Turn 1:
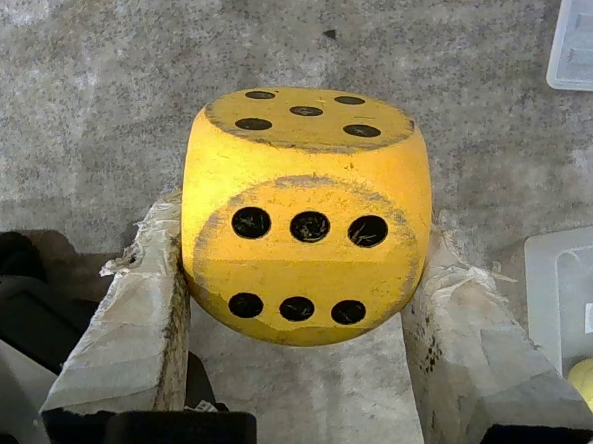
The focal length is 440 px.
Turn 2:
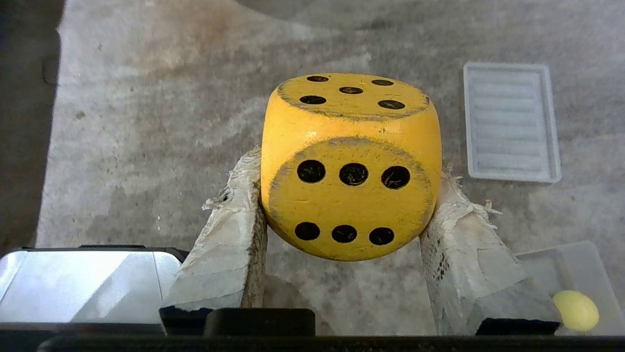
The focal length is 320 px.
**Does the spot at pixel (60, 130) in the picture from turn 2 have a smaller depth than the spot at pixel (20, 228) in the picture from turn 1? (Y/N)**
N

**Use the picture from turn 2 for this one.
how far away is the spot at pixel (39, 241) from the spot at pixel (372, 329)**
Around 73.3 cm

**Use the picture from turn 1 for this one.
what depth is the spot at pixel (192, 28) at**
Around 46.3 cm

